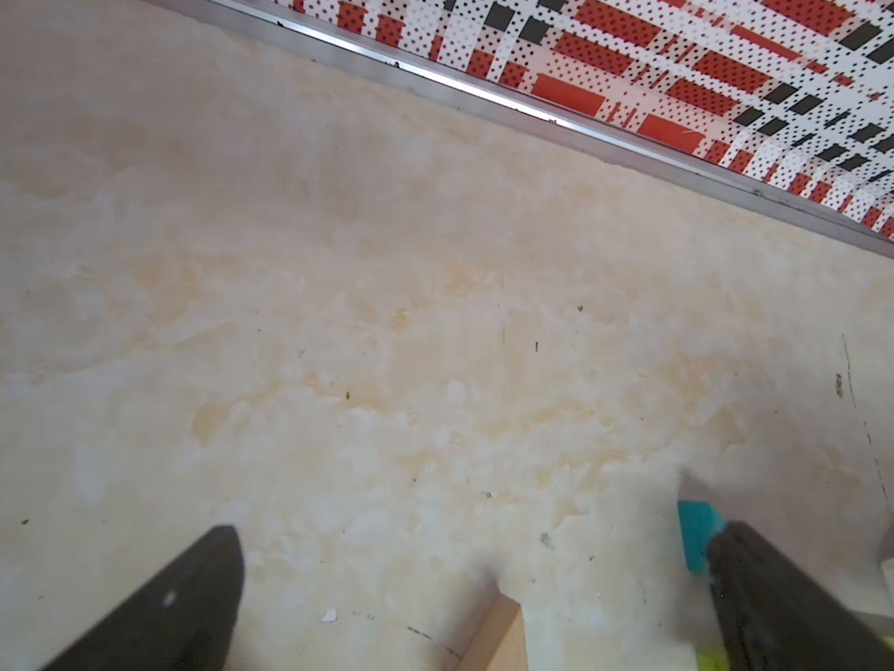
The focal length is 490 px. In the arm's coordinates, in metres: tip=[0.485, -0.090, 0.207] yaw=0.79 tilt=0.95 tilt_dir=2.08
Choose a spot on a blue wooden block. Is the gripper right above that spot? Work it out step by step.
Blue wooden block: at (701, 524)
Where the gripper would land: (349, 530)
Error right in the picture ≈ 0.220 m
Error up in the picture ≈ 0.001 m
Picture right, in the arm's axes = (cos(yaw), sin(yaw)) = (cos(0.79), sin(0.79)) = (0.704, 0.710)
Picture up, in the arm's axes = (-sin(yaw), cos(yaw)) = (-0.710, 0.704)
Move = error right × picture right + error up × picture up = 0.220 × (0.704, 0.710) + 0.001 × (-0.710, 0.704) = (0.154, 0.157) m
Target = tip + move = (0.485, -0.090) + (0.154, 0.157) = (0.639, 0.067) m
Length of the move = √(0.154² + 0.157²) = 0.220 m
Lined up (within 0.02 m)? 0.220 ≥ 0.02, so no
